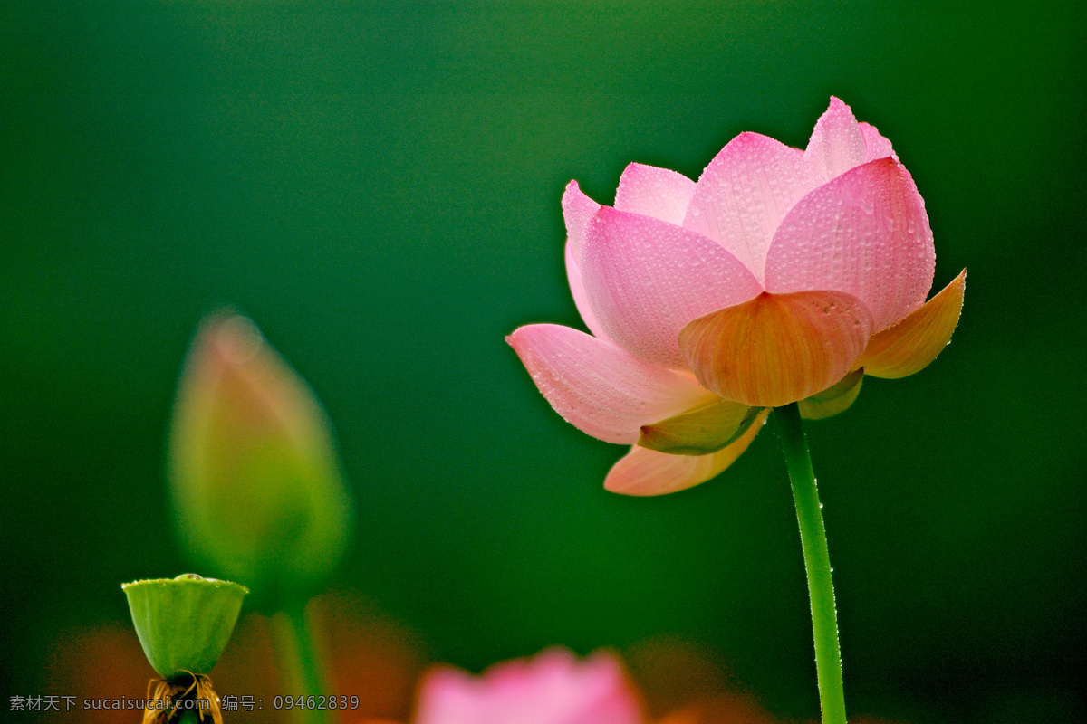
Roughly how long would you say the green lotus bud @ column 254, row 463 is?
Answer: 119mm.
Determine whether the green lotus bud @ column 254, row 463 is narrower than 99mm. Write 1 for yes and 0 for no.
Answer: 1
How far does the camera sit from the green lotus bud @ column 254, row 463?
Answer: 592mm.
